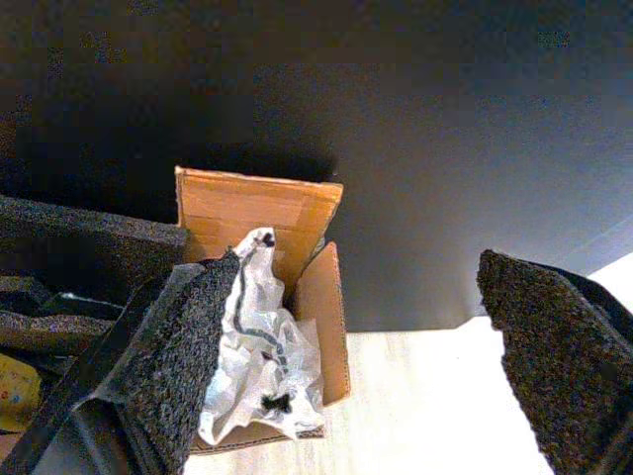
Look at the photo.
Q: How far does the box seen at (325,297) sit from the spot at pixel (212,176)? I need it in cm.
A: 18.3
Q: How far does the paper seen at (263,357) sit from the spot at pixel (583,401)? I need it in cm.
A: 32.0
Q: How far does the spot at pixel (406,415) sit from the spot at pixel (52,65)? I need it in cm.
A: 78.7
